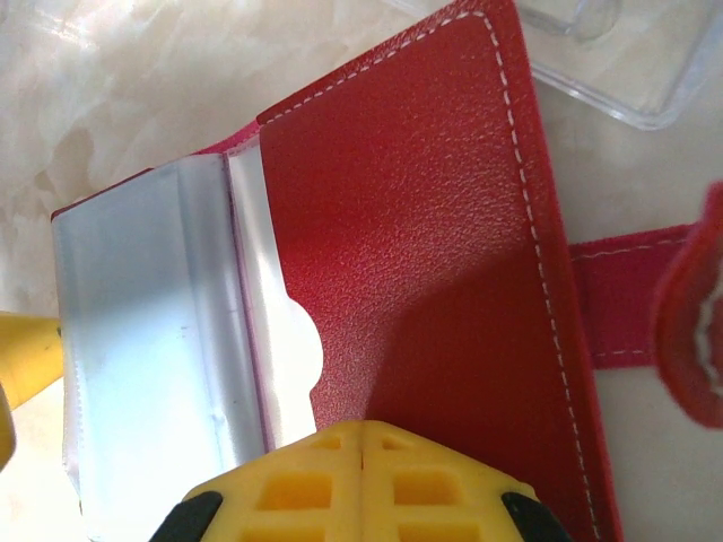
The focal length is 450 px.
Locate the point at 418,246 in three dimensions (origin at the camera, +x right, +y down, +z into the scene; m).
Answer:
(0.010, -0.005, 0.080)

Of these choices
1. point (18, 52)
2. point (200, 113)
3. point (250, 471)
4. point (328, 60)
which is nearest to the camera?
point (250, 471)

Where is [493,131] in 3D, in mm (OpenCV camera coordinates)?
(21, -23, 70)

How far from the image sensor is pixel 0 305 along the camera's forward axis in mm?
183

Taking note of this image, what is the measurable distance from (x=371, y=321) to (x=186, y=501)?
0.142 feet

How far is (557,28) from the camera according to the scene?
76mm

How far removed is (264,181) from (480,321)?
0.056m

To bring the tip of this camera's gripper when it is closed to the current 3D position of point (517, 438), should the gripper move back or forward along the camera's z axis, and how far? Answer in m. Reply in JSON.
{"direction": "back", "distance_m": 0.019}

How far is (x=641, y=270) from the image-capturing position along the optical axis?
0.071 m

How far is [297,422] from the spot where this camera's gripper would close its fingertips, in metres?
0.020

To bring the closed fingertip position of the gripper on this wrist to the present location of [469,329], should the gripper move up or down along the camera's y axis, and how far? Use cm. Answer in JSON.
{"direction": "up", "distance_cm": 2.6}

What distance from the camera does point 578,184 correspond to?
75 millimetres

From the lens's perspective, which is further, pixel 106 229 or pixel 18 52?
pixel 18 52

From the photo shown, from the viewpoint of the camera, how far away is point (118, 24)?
13.6 cm

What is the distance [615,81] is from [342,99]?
0.153 ft

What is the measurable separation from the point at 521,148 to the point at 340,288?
4.3cm

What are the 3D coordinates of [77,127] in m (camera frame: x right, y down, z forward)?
(-0.097, -0.051, 0.149)

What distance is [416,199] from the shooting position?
0.078m

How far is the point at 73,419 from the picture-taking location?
0.434 ft

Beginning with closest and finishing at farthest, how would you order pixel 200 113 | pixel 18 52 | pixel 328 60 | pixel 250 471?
1. pixel 250 471
2. pixel 328 60
3. pixel 200 113
4. pixel 18 52

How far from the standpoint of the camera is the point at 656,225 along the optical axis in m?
0.070

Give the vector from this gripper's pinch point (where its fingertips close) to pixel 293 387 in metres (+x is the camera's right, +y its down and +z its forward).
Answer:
(-0.017, -0.009, 0.011)

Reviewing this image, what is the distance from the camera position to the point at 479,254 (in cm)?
7.4

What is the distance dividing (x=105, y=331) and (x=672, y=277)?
13.3cm

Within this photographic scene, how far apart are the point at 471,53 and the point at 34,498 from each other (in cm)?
22.0

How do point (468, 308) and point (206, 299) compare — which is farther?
point (206, 299)

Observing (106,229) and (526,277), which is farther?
(106,229)
